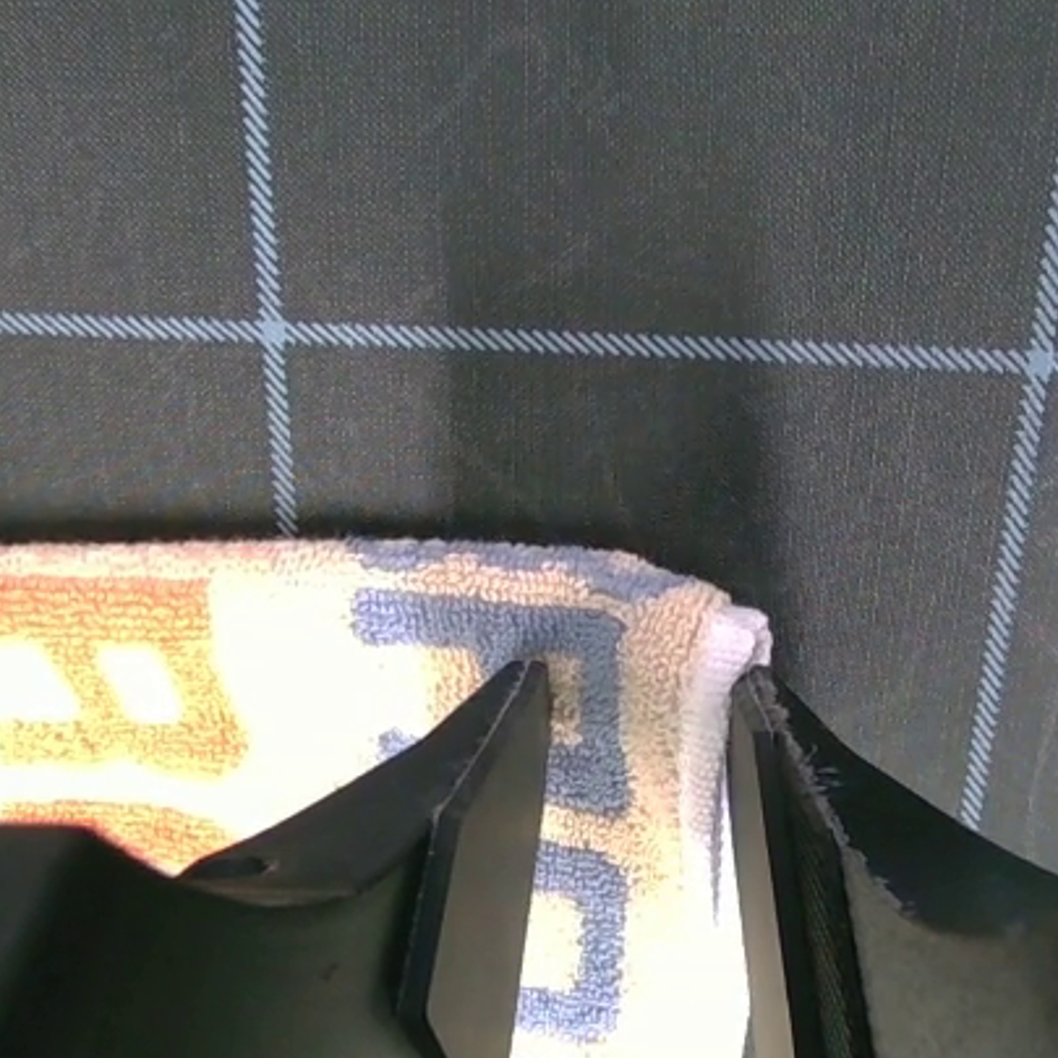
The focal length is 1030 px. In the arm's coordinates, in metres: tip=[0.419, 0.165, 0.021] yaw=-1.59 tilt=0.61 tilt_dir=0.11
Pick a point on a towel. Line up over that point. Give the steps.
Towel: pixel (158, 696)
Going straight down, the gripper lands at: (632, 688)
Error right in the picture ≈ -0.072 m
Error up in the picture ≈ -0.004 m
Picture right, in the arm's axes = (cos(yaw), sin(yaw)) = (cos(-1.59), sin(-1.59)) = (-0.019, -1.000)
Picture up, in the arm's axes = (-sin(yaw), cos(yaw)) = (1.000, -0.019)
Move = error right × picture right + error up × picture up = -0.072 × (-0.019, -1.000) + (-0.004) × (1.000, -0.019) = (-0.003, 0.072) m
New position = tip + move = (0.419, 0.165) + (-0.003, 0.072) = (0.416, 0.237) m
Distance to move = √((-0.003)² + 0.072²) = 0.072 m
Lined up before the move (within 0.02 m)? 0.072 ≥ 0.02, so no
